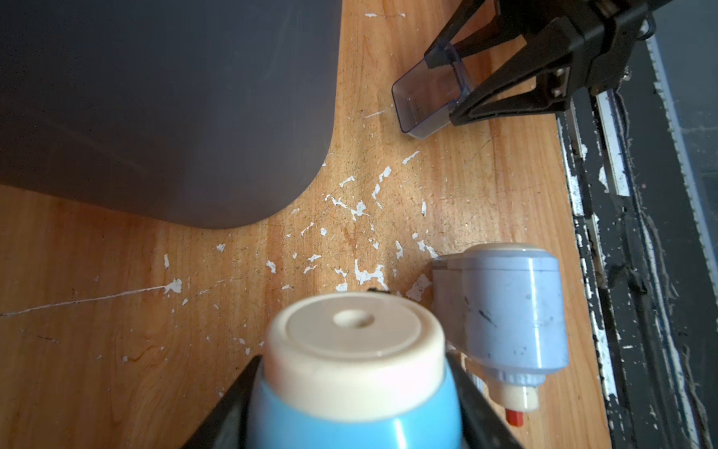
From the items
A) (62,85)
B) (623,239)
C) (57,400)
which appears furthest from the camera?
(623,239)

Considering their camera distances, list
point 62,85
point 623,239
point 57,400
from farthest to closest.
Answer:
point 623,239 > point 57,400 > point 62,85

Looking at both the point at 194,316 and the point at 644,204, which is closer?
the point at 194,316

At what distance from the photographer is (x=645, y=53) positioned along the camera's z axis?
29.0cm

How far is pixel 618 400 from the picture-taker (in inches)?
9.09

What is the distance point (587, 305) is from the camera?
24.3 cm

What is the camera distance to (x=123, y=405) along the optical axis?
7.83 inches

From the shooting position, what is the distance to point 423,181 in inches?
9.69

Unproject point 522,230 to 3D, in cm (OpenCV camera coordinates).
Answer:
(14.5, 0.5, 24.6)

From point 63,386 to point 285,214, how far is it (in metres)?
0.195

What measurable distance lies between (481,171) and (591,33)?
114 mm

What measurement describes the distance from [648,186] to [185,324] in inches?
16.77

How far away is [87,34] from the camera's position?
50 mm

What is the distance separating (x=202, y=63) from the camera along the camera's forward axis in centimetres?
6.7

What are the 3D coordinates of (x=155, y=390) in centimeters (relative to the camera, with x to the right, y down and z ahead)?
(-15.1, 11.5, 20.2)

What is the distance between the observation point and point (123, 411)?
7.80 inches

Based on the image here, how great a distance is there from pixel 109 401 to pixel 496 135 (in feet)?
1.232

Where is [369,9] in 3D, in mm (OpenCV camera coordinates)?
(10, -207, 272)

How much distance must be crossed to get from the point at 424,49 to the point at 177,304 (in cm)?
31.0

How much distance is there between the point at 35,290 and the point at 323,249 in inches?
8.76

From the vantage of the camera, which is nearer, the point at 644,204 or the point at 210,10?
the point at 210,10

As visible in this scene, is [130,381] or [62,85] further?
[130,381]

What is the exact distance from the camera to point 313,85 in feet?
0.395
